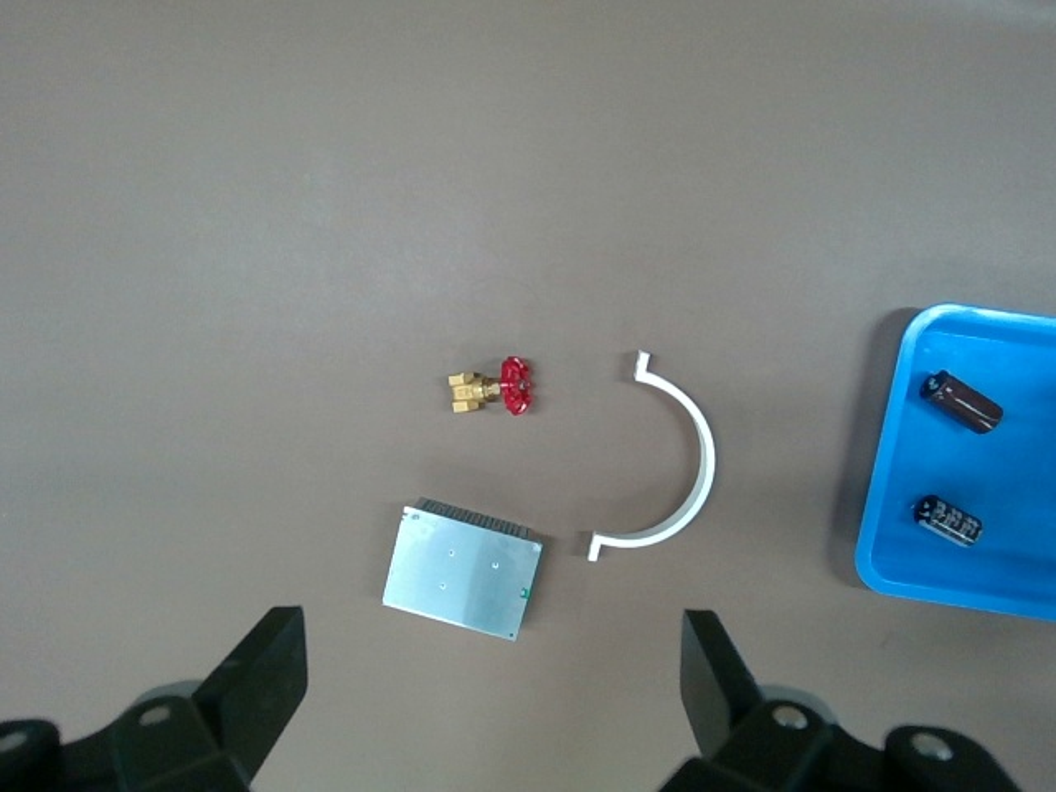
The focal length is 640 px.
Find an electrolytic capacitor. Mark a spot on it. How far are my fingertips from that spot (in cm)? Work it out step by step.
Where the fingertips would meet: at (493, 644), depth: about 16.4 cm
Electrolytic capacitor: at (959, 400), depth: about 55.2 cm
Ahead = object depth - fingertip depth = 55.2 - 16.4 = 38.8 cm
Right of the fingertips: about 38.1 cm
Down from the fingertips: about -6.5 cm
Total distance = sqrt(ahead^2 + right^2 + down^2) = sqrt(38.8^2 + 38.1^2 + (-6.5)^2) = 54.8 cm
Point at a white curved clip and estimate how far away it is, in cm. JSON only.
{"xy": [690, 507], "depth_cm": 58.2}
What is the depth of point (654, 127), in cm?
56.4
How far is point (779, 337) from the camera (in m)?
0.580
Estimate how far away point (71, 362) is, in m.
0.619
